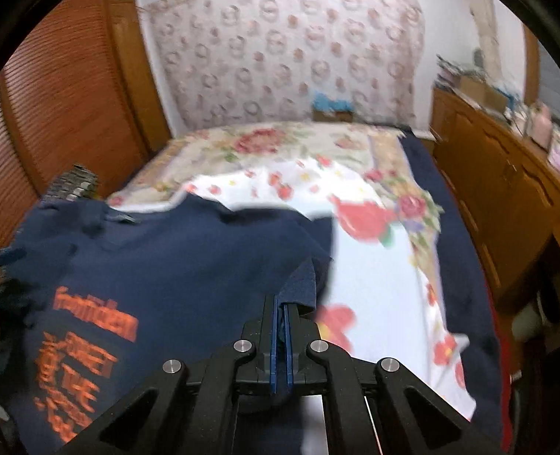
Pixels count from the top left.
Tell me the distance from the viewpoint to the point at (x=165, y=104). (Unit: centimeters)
173.8 centimeters

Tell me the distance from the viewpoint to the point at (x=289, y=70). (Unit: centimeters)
147.7 centimeters

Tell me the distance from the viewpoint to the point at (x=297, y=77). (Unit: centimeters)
150.9 centimeters

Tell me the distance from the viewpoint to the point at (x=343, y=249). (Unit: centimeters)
21.9 centimeters

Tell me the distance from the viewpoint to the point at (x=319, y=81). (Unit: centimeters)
149.8 centimeters

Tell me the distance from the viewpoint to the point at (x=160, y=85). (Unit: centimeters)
160.2 centimeters

